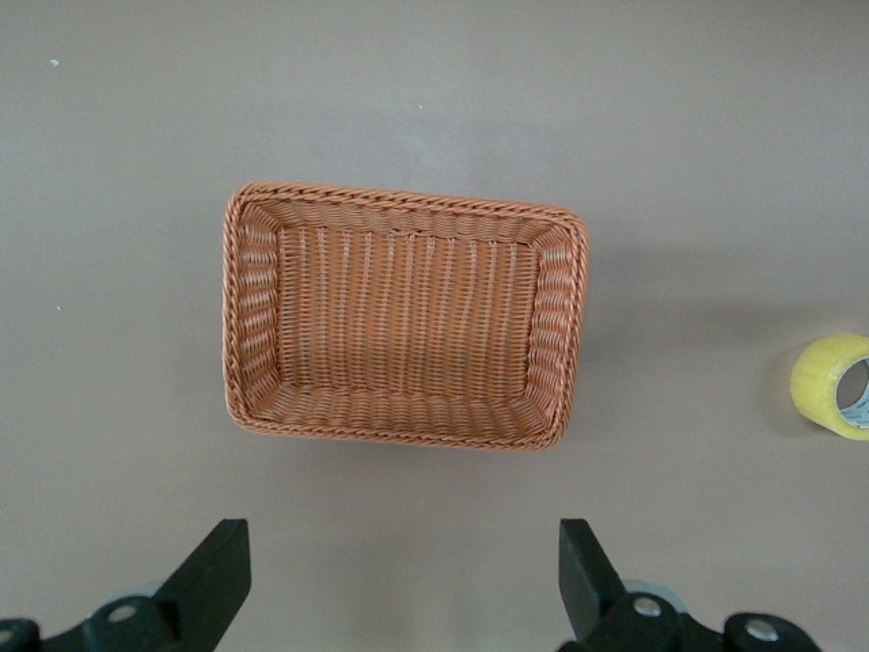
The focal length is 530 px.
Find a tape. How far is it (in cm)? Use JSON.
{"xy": [826, 386], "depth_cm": 55.5}
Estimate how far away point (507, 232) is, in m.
0.534
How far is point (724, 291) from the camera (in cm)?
57.3
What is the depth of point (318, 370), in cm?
57.2
